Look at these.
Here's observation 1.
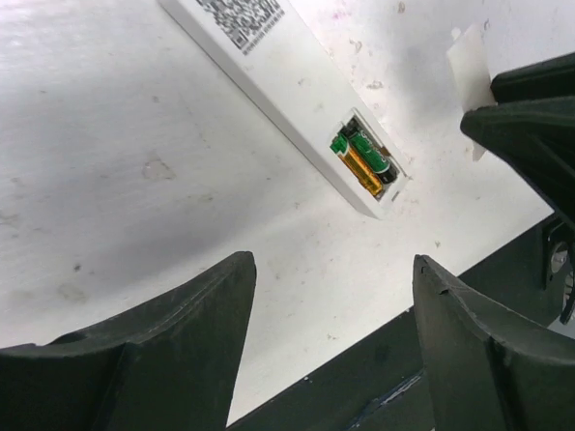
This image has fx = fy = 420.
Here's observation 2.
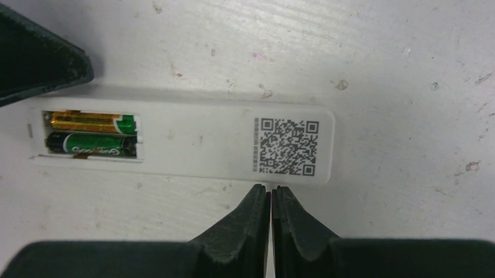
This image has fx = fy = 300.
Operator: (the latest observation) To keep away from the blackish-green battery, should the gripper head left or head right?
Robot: Right
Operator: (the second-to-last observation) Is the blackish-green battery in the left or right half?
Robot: Right
